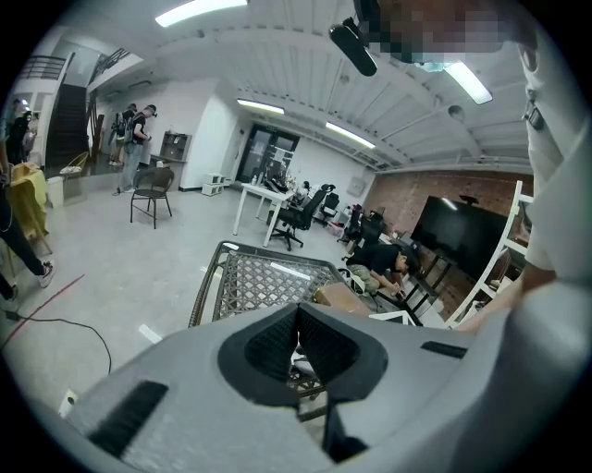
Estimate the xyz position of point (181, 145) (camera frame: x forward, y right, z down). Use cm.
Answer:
(225.2, -249.0, -196.8)

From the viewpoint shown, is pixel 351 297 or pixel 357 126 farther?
pixel 357 126

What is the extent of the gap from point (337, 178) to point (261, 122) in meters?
3.27

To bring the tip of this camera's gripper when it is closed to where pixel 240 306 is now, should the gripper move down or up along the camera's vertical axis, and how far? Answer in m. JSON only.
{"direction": "down", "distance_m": 0.150}

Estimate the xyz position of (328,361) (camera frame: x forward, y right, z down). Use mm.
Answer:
(67, 21, 79)

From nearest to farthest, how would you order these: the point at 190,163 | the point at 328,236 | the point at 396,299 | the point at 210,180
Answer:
the point at 396,299
the point at 190,163
the point at 210,180
the point at 328,236

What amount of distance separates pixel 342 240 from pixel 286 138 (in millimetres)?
3968

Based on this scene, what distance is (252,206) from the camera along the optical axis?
11.952ft

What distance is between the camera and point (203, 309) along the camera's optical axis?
306 millimetres

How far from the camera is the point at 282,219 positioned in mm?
2072

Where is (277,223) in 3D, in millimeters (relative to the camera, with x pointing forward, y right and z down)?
(2828, -365, -234)

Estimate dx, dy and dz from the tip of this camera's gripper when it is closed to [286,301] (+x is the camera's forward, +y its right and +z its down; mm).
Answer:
(327, -36, 171)

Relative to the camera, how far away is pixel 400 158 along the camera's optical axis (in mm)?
2813

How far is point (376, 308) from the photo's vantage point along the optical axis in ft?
5.14

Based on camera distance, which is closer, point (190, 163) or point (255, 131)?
point (190, 163)

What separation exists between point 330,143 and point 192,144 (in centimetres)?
391.0

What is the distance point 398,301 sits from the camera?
166.4 cm

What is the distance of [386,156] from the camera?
130.61 inches

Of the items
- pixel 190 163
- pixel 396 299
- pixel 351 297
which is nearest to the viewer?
pixel 351 297

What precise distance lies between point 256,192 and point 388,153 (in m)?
3.37

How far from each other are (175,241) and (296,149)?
453.7 centimetres

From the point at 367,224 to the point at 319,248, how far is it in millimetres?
1045

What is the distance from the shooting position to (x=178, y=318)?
2.211 ft

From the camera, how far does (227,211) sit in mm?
2696

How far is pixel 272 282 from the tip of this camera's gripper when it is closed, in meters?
0.42

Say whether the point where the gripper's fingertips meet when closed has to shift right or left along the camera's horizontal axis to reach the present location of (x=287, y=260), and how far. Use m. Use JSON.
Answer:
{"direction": "left", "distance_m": 0.045}

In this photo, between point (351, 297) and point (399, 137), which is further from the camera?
point (399, 137)
